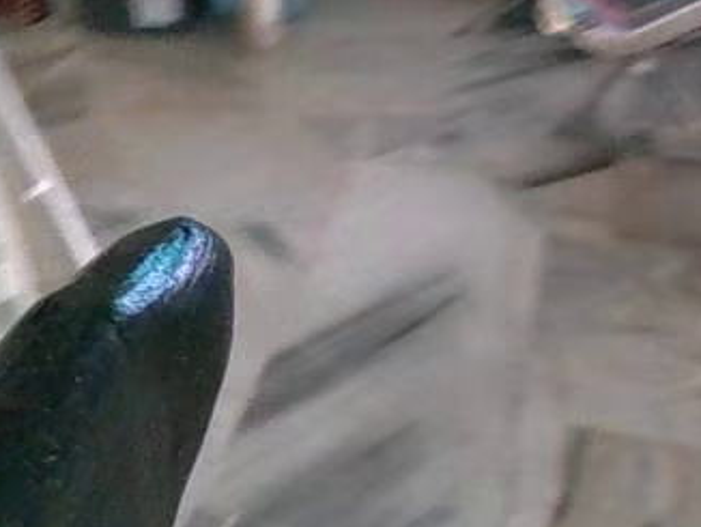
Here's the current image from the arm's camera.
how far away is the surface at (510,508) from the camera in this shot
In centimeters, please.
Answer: The depth is 93.8 centimeters.
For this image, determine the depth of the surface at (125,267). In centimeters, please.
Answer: Looks like 8.7 centimeters.
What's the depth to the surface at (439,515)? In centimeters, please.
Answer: That's 93.5 centimeters.
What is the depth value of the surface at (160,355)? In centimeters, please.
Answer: The surface at (160,355) sits about 8.2 centimeters away.
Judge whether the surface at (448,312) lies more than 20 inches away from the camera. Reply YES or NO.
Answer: YES
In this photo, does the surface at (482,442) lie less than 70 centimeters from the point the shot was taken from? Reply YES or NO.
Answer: NO
